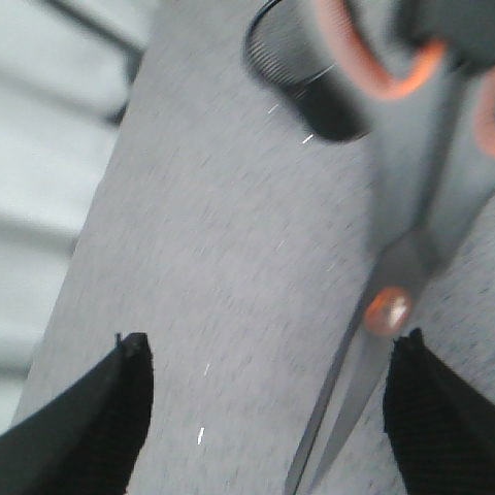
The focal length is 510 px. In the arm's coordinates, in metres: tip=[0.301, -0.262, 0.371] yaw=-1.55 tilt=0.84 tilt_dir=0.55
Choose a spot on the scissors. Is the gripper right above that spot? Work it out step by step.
Scissors: at (447, 155)
Going straight down, the gripper lands at: (448, 400)
Gap right in the picture ~ 0.033 m
Gap up in the picture ~ 0.086 m
Picture right, in the arm's axes = (cos(yaw), sin(yaw)) = (cos(-1.55), sin(-1.55)) = (0.021, -1.000)
Picture up, in the arm's axes = (-sin(yaw), cos(yaw)) = (1.000, 0.021)
Move = gap right * picture right + gap up * picture up = 0.033 * (0.021, -1.000) + 0.086 * (1.000, 0.021) = (0.087, -0.031) m
Goal = tip + move = (0.301, -0.262) + (0.087, -0.031) = (0.388, -0.293) m
Length of the move = sqrt(0.087**2 + (-0.031)**2) = 0.092 m
Lined up (within 0.02 m)? 0.092 >= 0.02, so no
